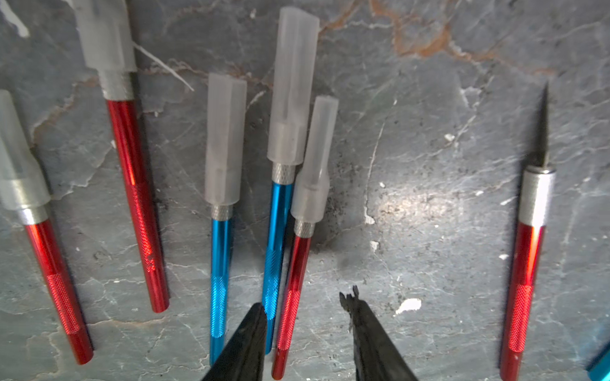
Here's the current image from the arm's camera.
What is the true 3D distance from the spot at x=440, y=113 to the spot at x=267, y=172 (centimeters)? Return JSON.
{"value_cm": 6.3}

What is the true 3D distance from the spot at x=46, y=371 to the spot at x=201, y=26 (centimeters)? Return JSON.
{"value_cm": 22.5}

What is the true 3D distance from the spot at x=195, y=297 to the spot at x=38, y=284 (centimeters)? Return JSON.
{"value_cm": 8.3}

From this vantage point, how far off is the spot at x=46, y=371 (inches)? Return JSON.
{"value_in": 6.2}

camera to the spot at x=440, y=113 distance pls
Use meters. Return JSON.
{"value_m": 0.077}

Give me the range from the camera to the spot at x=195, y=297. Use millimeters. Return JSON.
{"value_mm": 120}

